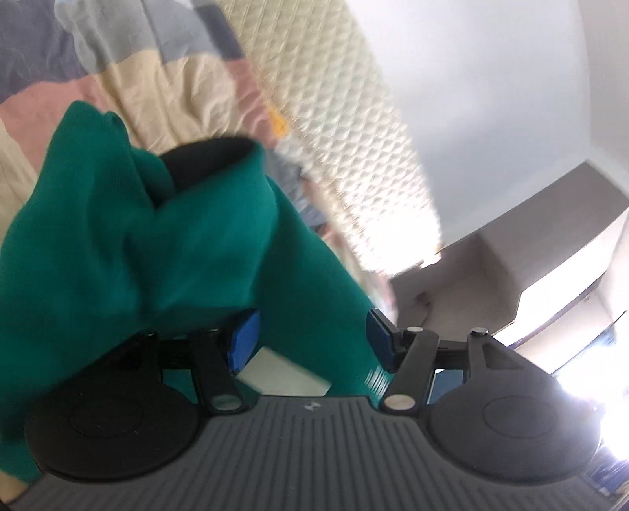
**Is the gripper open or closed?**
The gripper is open, with its fingers apart.

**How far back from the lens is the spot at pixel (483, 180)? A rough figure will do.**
4 ft

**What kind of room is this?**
It looks like a bedroom, with a bed in view.

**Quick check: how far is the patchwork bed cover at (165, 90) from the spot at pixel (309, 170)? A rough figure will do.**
2 ft

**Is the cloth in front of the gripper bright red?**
No, it's green.

